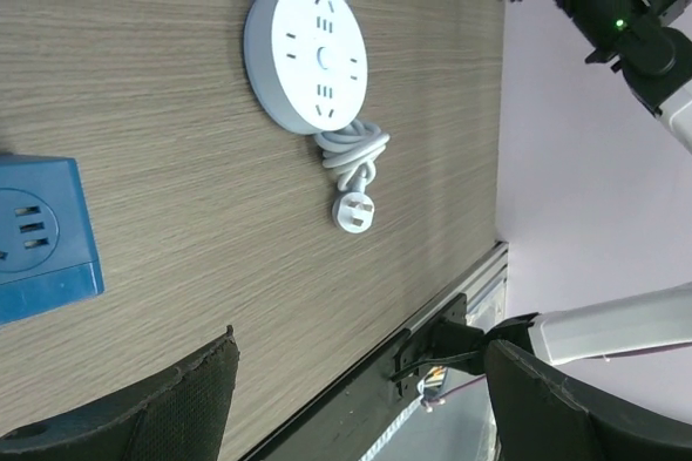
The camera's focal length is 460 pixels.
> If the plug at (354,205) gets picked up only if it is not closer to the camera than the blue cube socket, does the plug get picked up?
yes
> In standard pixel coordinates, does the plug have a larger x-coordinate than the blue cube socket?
yes
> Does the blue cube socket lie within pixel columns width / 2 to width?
no
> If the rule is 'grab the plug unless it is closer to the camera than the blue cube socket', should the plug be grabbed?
yes
